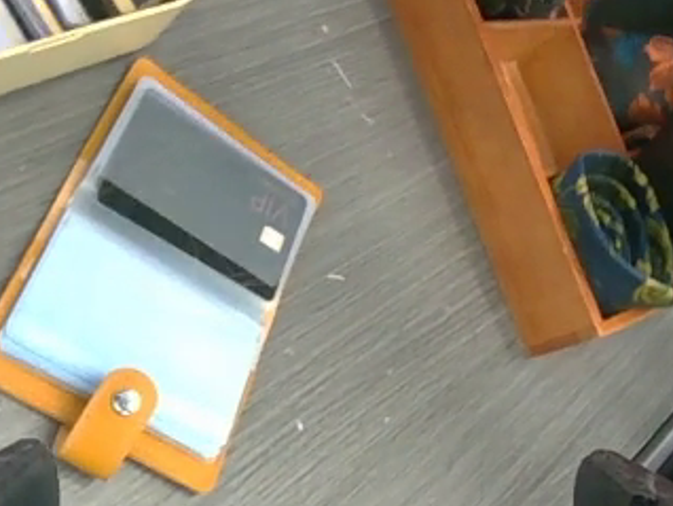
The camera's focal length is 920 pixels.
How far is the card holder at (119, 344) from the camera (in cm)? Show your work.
Real size ≈ 9.9 cm
Edges: (42, 224), (262, 348)
Apparent size = sqrt((262 - 42)^2 + (348 - 224)^2) = 253 px
Distance from the camera = focal length * real size / apparent size = 920 * 9.9 / 253 = 36.0 cm
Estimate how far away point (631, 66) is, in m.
0.527
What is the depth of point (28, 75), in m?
0.340
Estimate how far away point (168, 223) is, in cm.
36.6
